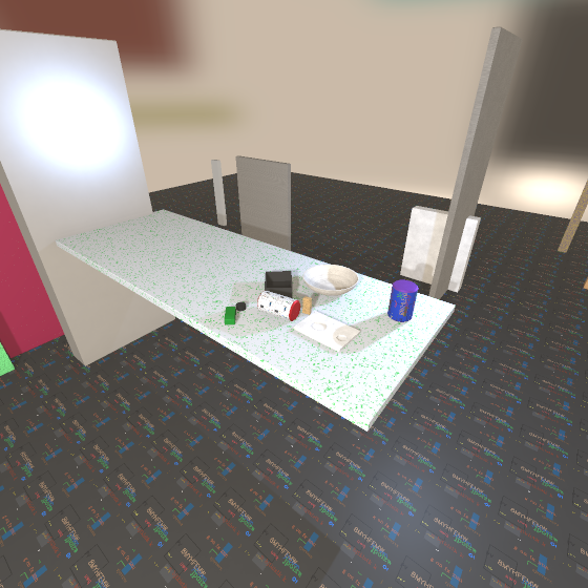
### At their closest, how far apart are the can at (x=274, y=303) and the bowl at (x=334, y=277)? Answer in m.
0.101

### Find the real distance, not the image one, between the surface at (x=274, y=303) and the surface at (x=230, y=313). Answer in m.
0.138

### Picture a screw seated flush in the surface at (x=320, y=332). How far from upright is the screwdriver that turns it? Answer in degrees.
5

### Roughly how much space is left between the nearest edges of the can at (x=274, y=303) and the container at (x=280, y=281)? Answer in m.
0.034

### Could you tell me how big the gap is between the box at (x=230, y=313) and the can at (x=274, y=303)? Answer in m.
0.068

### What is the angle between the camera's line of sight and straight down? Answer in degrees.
59

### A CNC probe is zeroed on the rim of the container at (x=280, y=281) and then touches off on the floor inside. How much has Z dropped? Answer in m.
0.040

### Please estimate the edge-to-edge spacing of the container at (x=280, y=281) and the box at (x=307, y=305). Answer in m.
0.083

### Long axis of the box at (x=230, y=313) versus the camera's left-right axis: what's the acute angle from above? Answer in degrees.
85

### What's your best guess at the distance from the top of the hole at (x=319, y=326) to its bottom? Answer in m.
0.004

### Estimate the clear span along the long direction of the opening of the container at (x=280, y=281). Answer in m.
0.117

